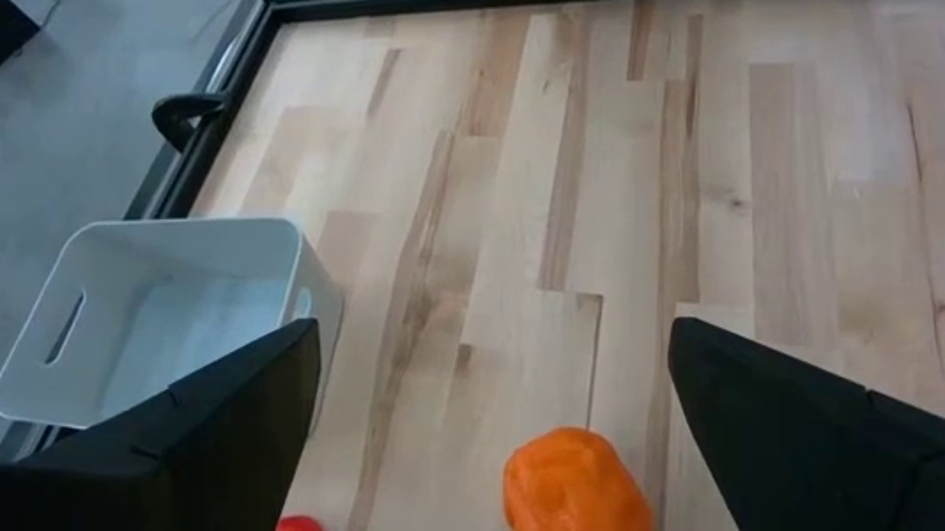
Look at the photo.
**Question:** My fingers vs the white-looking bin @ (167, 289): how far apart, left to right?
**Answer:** left 238mm

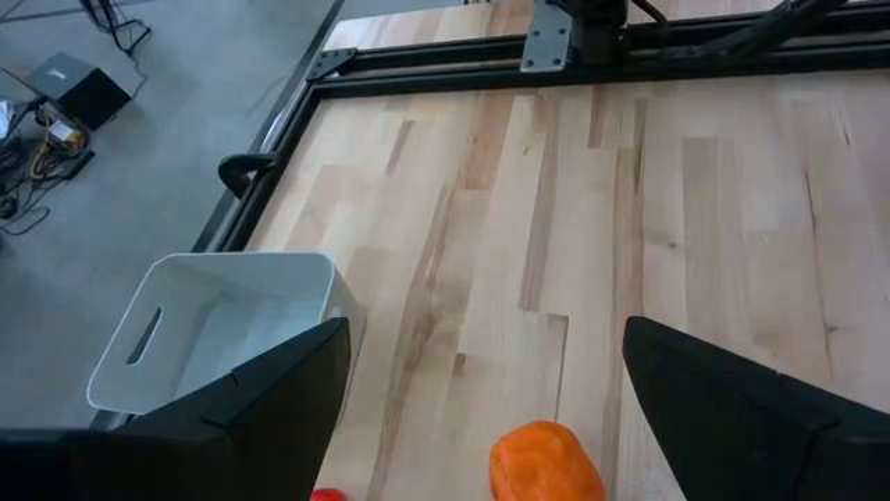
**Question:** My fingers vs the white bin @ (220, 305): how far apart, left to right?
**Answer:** left 248mm

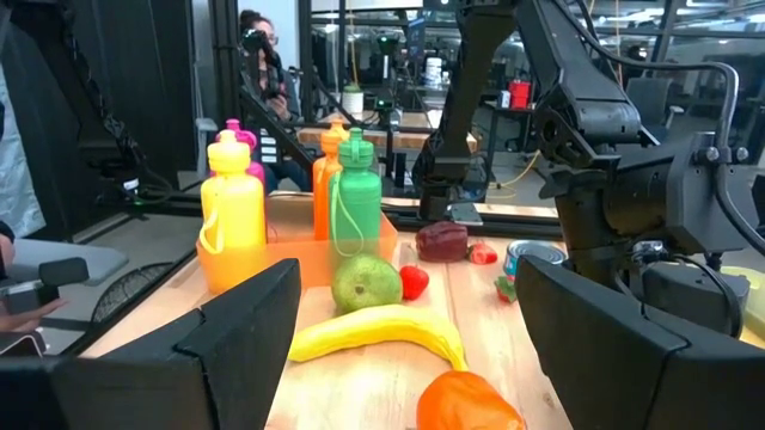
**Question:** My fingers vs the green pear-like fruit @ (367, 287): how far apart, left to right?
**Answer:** left 26mm

